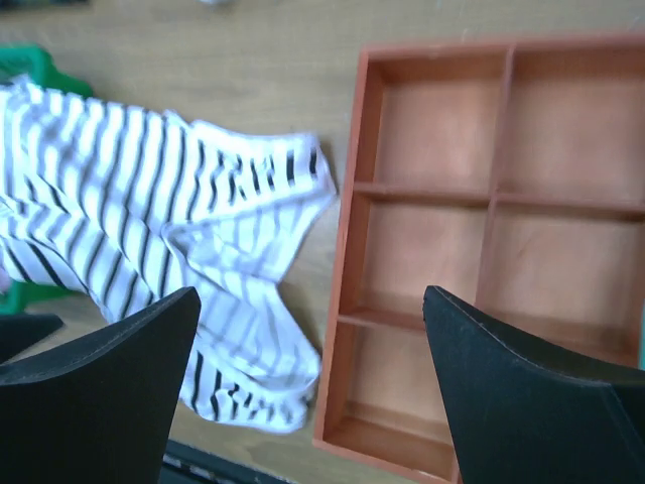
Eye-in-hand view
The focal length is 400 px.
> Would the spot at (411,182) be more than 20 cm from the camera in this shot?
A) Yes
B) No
A
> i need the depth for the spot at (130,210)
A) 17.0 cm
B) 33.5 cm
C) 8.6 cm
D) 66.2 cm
B
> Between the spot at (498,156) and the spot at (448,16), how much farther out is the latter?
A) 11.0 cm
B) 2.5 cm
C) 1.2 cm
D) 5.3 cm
D
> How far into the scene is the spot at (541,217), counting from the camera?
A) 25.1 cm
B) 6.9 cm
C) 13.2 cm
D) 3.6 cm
A
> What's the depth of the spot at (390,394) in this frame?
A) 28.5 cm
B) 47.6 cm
A
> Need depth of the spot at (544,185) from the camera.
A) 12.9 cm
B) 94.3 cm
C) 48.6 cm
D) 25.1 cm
D
